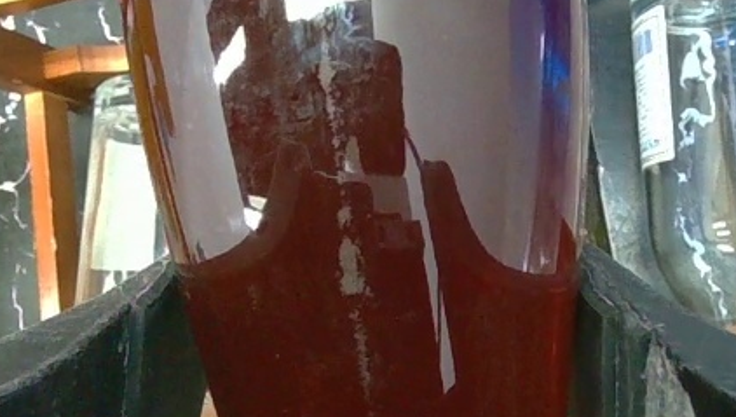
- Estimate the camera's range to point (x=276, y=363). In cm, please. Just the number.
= 10.7
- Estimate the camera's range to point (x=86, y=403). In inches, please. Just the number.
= 3.6
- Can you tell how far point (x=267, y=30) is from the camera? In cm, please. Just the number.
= 9.5
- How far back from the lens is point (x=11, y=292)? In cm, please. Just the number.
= 47.4
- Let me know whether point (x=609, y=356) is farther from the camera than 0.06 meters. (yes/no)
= Yes
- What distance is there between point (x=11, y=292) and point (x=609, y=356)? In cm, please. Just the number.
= 44.8
